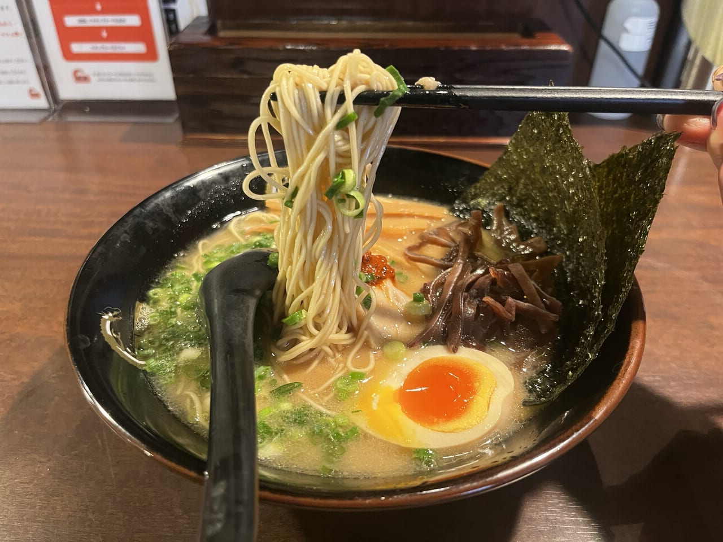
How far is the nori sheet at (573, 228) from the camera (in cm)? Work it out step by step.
Opposite edges: (614, 153), (526, 405)
True size ≈ 10.4 cm
Apparent size = √((614 − 526)² + (405 − 153)²) = 267 px
Focal length ≈ 580 px
Distance from the camera = focal length × true size / apparent size = 580 × 10.4 / 267 = 22.6 cm
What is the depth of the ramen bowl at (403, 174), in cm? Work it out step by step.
Opposite edges: (65, 326), (647, 326)
True size ≈ 18.7 cm
Apparent size = 647 − 65 = 582 px
Distance from the camera = focal length × true size / apparent size = 580 × 18.7 / 582 = 18.6 cm
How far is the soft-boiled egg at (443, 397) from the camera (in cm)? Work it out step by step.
Opposite edges: (358, 398), (512, 397)
True size ≈ 5.4 cm
Apparent size = √((512 − 358)² + (398 − 397)²) = 154 px
Distance from the camera = focal length × true size / apparent size = 580 × 5.4 / 154 = 20.3 cm
